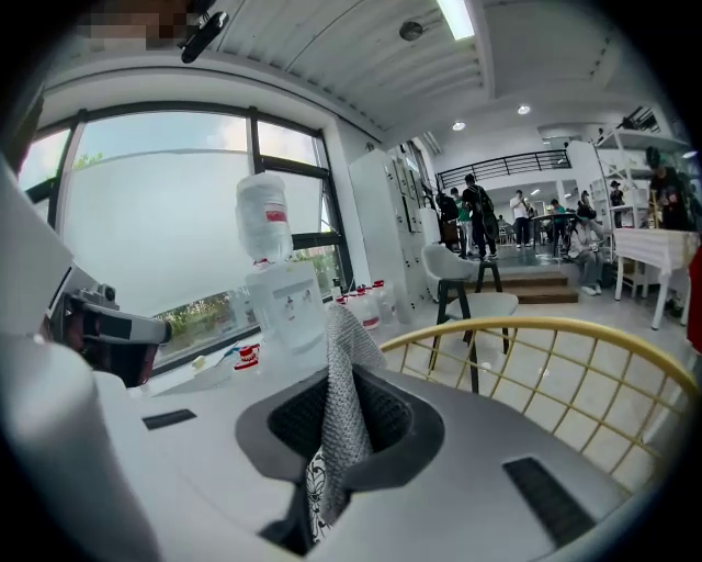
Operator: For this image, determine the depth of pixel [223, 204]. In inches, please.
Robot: Pixel [223, 204] sits about 43.9 in away.
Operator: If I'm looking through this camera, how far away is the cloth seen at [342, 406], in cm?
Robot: Maybe 8.1 cm.
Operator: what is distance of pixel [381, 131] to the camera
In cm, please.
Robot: It's roughly 233.2 cm from the lens.
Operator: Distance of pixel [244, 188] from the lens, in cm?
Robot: About 68.1 cm from the camera.
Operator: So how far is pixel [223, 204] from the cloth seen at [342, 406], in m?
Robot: About 1.614 m apart.
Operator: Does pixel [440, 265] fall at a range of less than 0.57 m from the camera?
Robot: No
